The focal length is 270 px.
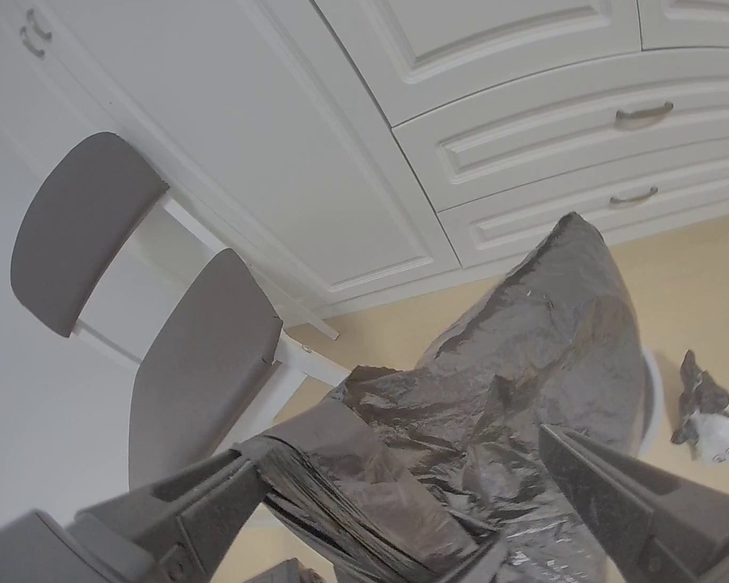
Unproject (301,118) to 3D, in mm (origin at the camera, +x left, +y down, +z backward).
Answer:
(101, -258, -375)

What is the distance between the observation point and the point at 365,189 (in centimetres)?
47.3

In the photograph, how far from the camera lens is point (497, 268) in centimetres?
61.4

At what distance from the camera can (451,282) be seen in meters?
0.68

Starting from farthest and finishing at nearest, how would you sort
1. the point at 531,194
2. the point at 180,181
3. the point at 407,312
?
1. the point at 407,312
2. the point at 180,181
3. the point at 531,194

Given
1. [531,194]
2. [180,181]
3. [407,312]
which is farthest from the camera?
[407,312]

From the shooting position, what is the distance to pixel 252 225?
0.57 metres

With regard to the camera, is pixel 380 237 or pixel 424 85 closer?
pixel 424 85

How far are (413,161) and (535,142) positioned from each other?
19.9 centimetres

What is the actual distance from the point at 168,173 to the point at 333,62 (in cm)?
38.5

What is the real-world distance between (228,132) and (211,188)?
13.7 centimetres

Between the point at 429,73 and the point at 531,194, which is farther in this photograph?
the point at 531,194

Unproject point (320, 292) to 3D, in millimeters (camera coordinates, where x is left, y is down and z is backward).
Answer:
(123, 3, -770)

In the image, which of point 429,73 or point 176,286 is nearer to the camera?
point 429,73

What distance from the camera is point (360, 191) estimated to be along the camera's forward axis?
1.569ft

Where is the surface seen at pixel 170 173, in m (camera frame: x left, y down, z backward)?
(0.388, -0.229, -0.465)

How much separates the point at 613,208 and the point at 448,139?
38.1 centimetres

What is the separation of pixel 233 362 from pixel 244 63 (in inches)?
15.46

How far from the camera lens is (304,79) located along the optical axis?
12.79 inches

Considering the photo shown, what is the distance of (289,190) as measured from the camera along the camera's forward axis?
0.49m

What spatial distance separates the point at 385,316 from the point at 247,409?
0.54 meters

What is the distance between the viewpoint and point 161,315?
781 millimetres

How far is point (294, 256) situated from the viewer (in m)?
0.65
